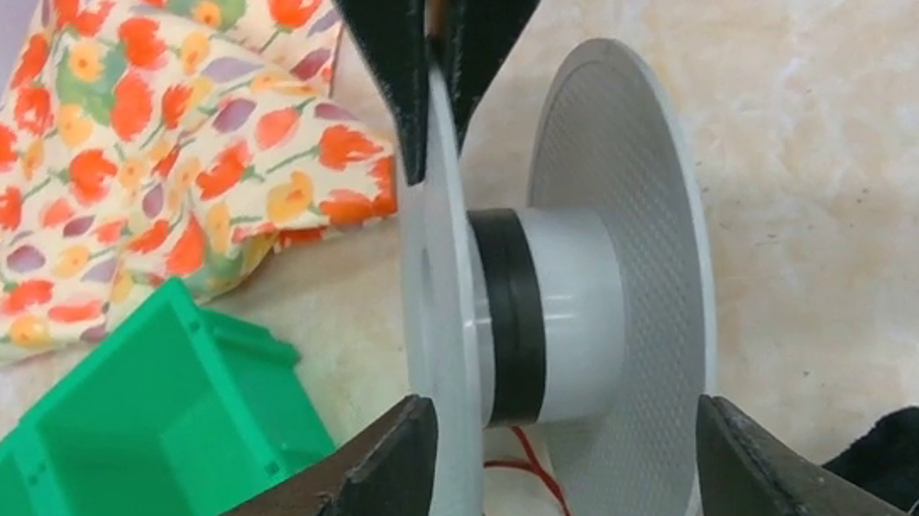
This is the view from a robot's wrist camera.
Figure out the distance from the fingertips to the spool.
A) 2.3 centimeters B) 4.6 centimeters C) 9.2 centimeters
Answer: C
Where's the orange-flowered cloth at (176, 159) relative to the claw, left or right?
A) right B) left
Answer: B
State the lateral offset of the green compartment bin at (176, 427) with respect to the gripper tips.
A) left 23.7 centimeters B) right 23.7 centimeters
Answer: A
